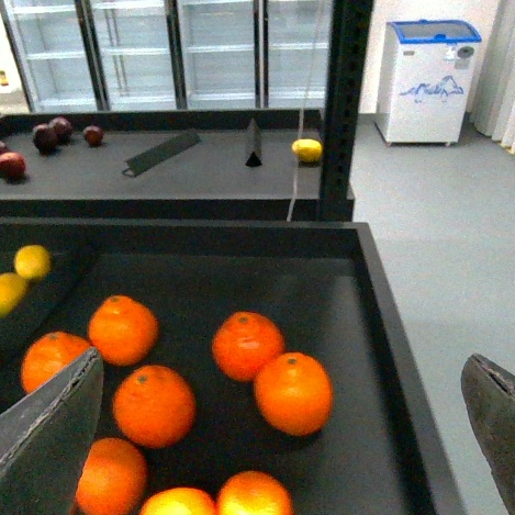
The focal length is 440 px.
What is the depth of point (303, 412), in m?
0.495
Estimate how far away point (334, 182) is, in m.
0.894
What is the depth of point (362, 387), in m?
0.603
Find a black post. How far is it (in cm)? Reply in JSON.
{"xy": [347, 43], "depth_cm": 72.4}
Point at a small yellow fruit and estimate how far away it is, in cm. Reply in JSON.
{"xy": [6, 291], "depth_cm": 75.3}
